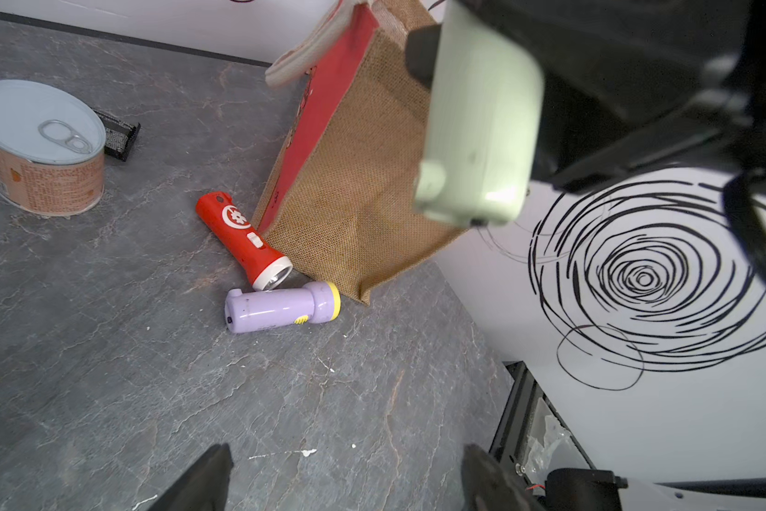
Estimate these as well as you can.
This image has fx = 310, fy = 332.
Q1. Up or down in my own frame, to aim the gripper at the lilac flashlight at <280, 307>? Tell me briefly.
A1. Shift down.

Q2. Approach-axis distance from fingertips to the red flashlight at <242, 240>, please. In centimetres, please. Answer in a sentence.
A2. Along the gripper's pointing direction, the red flashlight at <242, 240> lies ahead of the fingertips by 24.7 cm.

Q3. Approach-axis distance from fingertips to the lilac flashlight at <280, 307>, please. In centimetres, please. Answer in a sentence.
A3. Along the gripper's pointing direction, the lilac flashlight at <280, 307> lies ahead of the fingertips by 20.8 cm.

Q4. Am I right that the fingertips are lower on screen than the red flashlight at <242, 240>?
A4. Yes.

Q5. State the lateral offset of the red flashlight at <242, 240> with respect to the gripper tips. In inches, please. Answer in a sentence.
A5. Lining my fingers up with the red flashlight at <242, 240> takes a sideways move of 4.3 in to the left.

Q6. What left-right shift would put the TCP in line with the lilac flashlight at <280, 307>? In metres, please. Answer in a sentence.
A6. The off-center distance of the lilac flashlight at <280, 307> from the gripper centerline is 0.066 m to the left.

